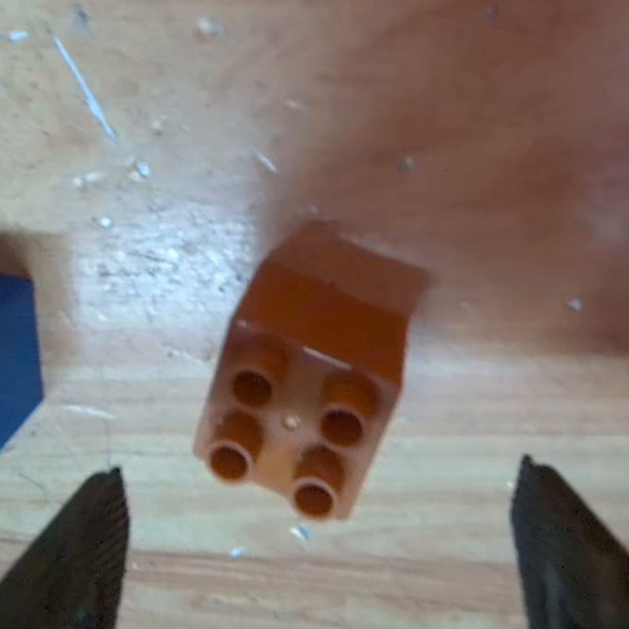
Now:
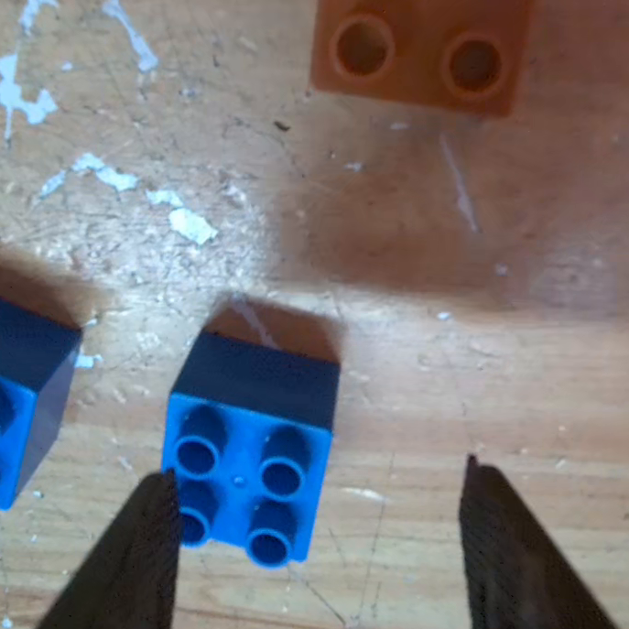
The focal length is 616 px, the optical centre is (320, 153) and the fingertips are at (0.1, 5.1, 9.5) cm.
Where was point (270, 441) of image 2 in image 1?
out of view
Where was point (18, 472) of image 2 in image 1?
out of view
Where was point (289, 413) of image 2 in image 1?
out of view
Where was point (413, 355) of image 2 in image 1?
[91, 266]
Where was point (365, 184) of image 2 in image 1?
[6, 97]
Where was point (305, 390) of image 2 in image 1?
out of view
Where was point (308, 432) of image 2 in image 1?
out of view
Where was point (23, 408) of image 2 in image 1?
out of view
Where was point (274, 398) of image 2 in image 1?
out of view
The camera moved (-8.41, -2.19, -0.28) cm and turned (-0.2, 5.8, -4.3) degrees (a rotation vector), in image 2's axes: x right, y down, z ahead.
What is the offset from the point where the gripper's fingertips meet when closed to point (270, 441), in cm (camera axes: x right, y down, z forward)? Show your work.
Match in image 1: out of view, so can't triangulate
Depth by eye ≈ 11.6 cm
Right of the camera ≈ -1.0 cm
Down from the camera ≈ 5.1 cm
From the fingertips = (right, down, depth) - fingertips = (-1.0, 5.1, 11.6) - (0.1, 5.1, 9.5) = (-1.1, 0.0, 2.1) cm
Would the fingertips close on that exact spot? no
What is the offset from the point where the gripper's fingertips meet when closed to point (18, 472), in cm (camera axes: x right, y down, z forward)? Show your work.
Match in image 1: out of view, so can't triangulate
Depth by eye ≈ 12.8 cm
Right of the camera ≈ -6.3 cm
Down from the camera ≈ 6.2 cm
From the fingertips = (right, down, depth) - fingertips = (-6.3, 6.2, 12.8) - (0.1, 5.1, 9.5) = (-6.4, 1.1, 3.3) cm
Would the fingertips close on that exact spot? no
